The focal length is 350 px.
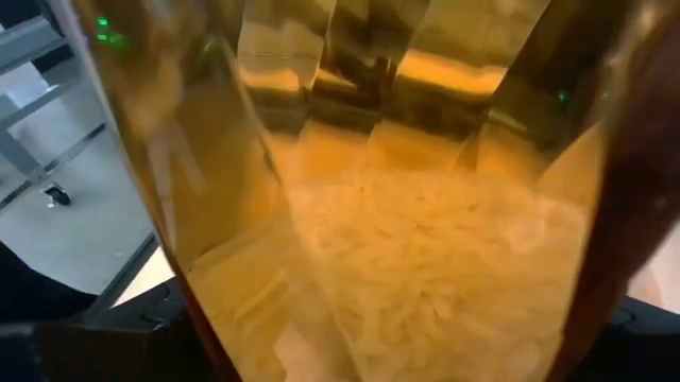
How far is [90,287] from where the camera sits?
1267 millimetres

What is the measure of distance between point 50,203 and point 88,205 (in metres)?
0.224

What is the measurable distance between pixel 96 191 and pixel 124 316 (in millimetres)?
1971

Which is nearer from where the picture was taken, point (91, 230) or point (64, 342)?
point (64, 342)

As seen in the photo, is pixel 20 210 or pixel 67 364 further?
pixel 20 210

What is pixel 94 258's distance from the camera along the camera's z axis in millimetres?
1363

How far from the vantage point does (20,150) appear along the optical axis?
66.34 inches

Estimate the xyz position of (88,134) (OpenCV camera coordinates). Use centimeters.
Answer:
(-150.0, -35.7, 205.9)

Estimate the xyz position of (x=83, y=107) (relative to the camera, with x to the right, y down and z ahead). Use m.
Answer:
(-1.665, -0.562, 2.237)

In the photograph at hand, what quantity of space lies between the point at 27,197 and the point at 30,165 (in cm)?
16.4

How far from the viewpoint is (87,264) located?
1345 millimetres

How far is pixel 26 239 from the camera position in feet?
4.881

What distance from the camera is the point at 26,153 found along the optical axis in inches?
66.65

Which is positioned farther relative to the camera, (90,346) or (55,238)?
(55,238)

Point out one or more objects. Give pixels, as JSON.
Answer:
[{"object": "amber glass", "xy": [351, 191]}]

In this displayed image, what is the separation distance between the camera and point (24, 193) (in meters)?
1.713

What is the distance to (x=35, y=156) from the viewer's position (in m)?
1.764

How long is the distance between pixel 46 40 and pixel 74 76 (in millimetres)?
213
